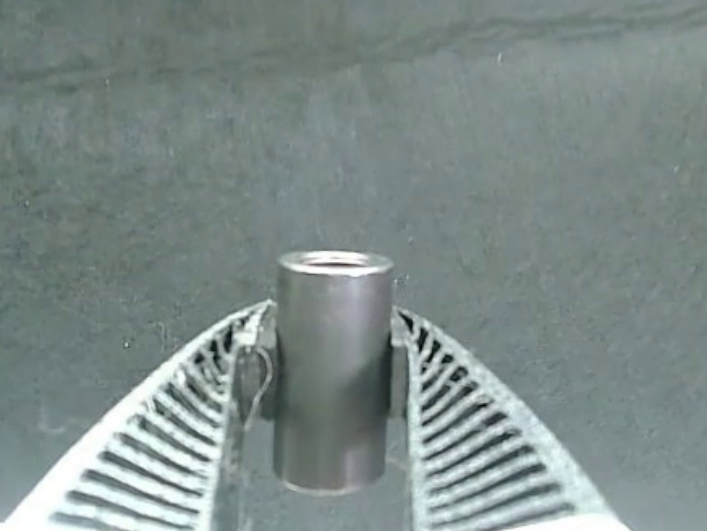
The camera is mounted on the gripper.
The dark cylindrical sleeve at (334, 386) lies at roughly 12.2 cm from the camera.
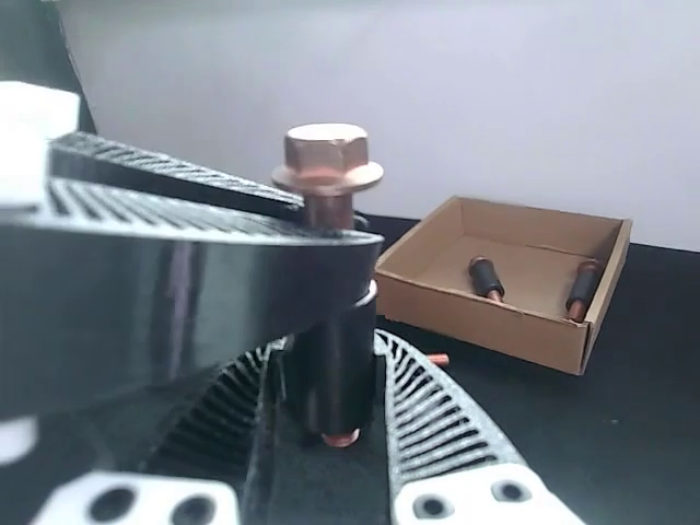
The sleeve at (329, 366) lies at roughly 11.5 cm from the camera.
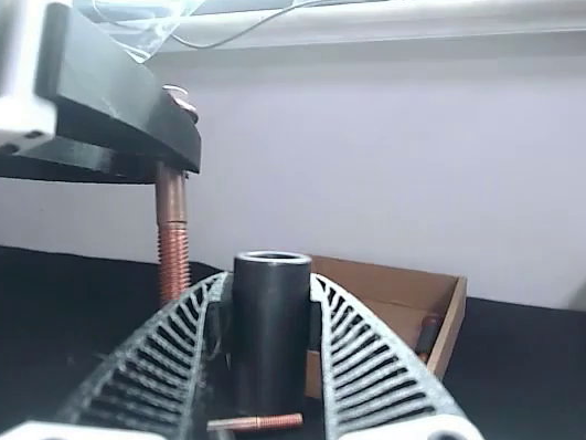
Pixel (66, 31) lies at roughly 11.2 cm from the camera.
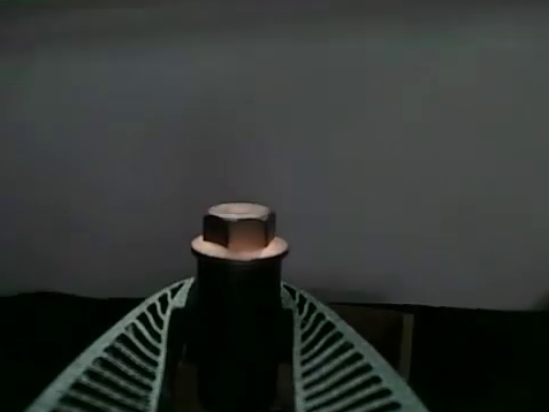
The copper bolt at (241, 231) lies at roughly 12.1 cm from the camera.
